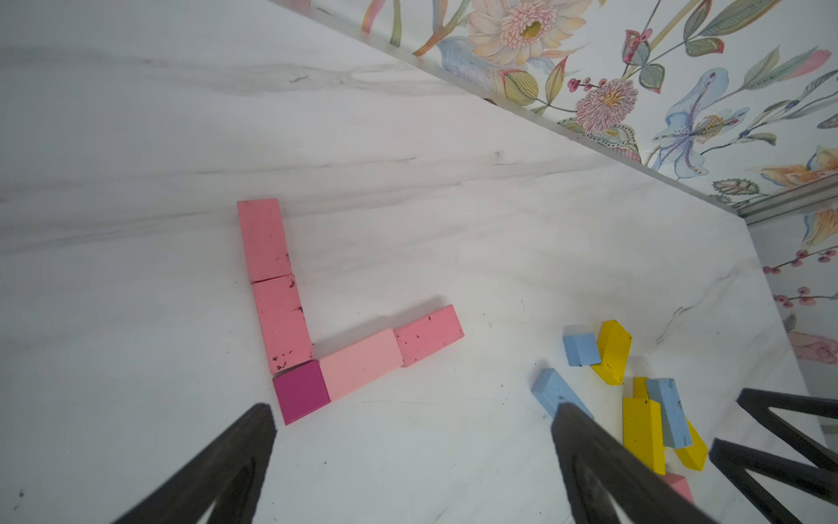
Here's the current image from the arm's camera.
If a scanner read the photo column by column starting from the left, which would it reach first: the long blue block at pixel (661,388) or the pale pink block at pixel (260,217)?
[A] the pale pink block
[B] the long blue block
A
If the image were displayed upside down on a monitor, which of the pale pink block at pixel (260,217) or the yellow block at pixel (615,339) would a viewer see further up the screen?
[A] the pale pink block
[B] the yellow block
B
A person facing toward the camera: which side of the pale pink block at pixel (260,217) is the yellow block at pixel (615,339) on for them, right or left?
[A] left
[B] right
A
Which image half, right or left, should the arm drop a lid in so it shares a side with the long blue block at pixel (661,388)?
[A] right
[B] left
A
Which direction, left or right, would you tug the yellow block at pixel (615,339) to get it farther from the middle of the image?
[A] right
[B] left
A
